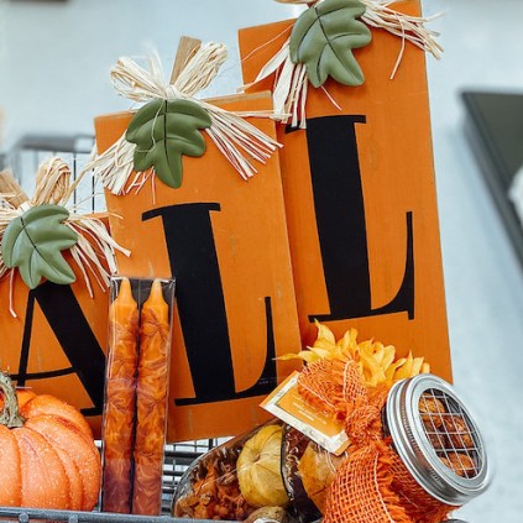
The range from the camera to point 338,144 is 0.796 m.
Relative to the camera, the clear plastic packaging at 137,393 sits at a depth of 0.809 m.
Measured in 3D, the distance from the clear plastic packaging at 137,393 to point 178,192 is 0.149 m.
In the real scene, point 338,144 and point 306,245 are separated by 0.078 m, point to point.
